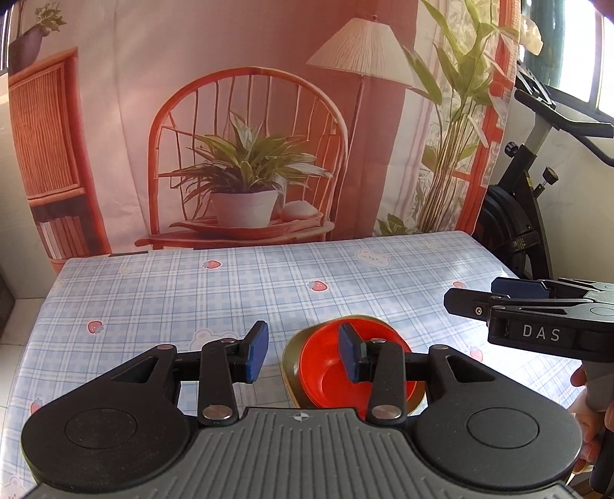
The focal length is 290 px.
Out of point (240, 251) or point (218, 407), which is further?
point (240, 251)

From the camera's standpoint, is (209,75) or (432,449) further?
(209,75)

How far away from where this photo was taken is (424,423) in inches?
2.08

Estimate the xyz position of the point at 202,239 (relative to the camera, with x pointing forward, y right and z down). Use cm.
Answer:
(62.0, -22.3, -4.6)

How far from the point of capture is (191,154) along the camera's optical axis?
50.0 centimetres

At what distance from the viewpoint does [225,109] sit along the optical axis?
465 mm

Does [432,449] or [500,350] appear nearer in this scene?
[432,449]

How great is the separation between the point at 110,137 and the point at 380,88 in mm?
550

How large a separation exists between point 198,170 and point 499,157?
953 mm

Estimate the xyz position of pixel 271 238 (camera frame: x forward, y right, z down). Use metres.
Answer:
(0.664, -0.069, -0.050)

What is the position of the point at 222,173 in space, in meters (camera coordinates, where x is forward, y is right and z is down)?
(0.541, -0.157, -0.173)

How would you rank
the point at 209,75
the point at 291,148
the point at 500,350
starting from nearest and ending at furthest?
the point at 500,350
the point at 209,75
the point at 291,148

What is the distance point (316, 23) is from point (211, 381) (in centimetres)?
57.1

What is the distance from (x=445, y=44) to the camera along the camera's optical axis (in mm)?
454

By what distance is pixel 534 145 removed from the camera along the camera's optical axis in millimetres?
626

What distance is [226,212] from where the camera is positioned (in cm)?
59.8

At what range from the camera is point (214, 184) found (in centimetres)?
55.2

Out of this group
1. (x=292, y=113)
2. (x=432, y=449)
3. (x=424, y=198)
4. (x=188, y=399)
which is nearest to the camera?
(x=432, y=449)

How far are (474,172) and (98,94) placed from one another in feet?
3.093

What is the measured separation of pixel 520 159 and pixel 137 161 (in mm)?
1069

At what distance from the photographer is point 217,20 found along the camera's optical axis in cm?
35.2

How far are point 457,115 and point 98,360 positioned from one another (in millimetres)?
881

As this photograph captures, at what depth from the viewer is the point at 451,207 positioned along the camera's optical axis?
75.2 centimetres
